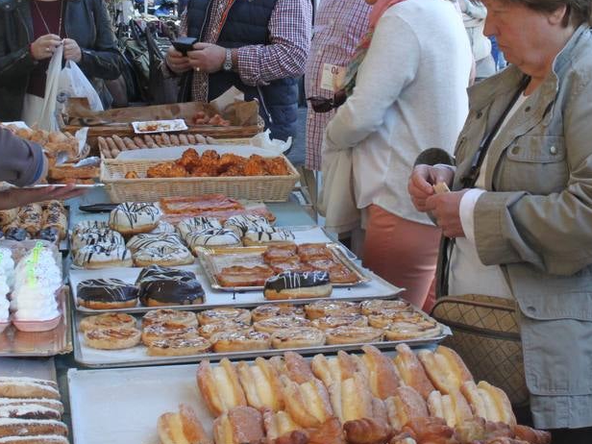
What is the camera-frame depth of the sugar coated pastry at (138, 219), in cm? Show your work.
Opposite edges: (109, 219), (161, 219)
Physical size across the view ≈ 17.8 cm
Size in the image = 161 − 109 = 52 px
Focal length ≈ 1060 px
Depth = focal length × physical size ÷ size in the image = 1060 × 17.8 ÷ 52 = 362.8 cm
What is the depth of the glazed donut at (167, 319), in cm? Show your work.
Opposite edges: (142, 319), (197, 319)
Physical size across the view ≈ 13.7 cm
Size in the image = 197 − 142 = 55 px
Depth = focal length × physical size ÷ size in the image = 1060 × 13.7 ÷ 55 = 264.0 cm
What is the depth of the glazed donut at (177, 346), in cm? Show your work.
Opposite edges: (145, 347), (211, 343)
Physical size across the view ≈ 14.9 cm
Size in the image = √((211 − 145)² + (347 − 343)²) = 66 px
Depth = focal length × physical size ÷ size in the image = 1060 × 14.9 ÷ 66 = 239.3 cm
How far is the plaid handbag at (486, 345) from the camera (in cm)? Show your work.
Opposite edges: (512, 301), (513, 406)
Physical size across the view ≈ 24.8 cm
Size in the image = √((513 − 512)² + (406 − 301)²) = 105 px
Depth = focal length × physical size ÷ size in the image = 1060 × 24.8 ÷ 105 = 250.4 cm
